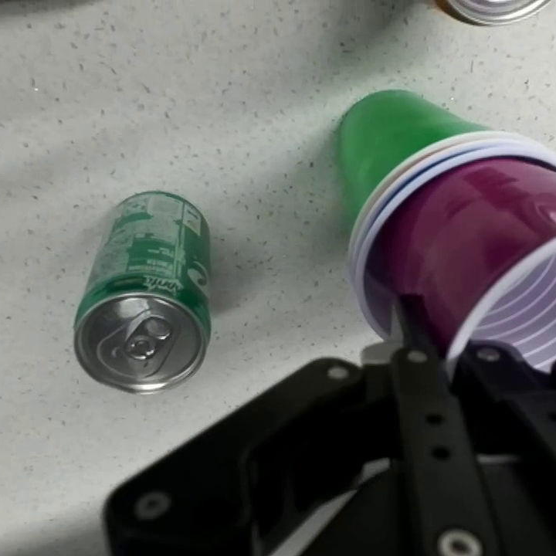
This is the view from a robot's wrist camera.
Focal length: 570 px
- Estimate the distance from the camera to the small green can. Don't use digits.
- twenty-four centimetres
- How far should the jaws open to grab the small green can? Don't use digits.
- five centimetres
